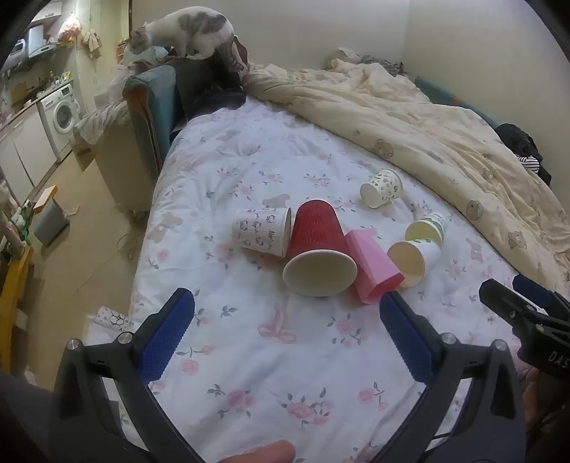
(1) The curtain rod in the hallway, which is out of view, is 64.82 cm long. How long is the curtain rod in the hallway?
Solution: The curtain rod in the hallway is 64.82 cm long.
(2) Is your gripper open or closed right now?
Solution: My gripper is open, with its two dark fingers spread apart.
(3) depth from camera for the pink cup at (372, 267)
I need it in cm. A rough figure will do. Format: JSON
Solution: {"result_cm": 26}
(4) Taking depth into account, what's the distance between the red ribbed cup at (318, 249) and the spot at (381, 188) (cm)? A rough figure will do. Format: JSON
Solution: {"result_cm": 23}
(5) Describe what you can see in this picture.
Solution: Several cups lie on a bed with a white floral sheet and a cream blanket, a cat is perched on the back of an armchair, and a washing machine stands in the room beyond.
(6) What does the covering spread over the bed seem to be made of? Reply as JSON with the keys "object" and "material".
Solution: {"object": "bed covering", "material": "fabric"}
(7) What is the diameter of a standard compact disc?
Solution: About 12 cm.
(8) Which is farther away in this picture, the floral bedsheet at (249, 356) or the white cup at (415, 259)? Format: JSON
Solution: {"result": "white cup"}
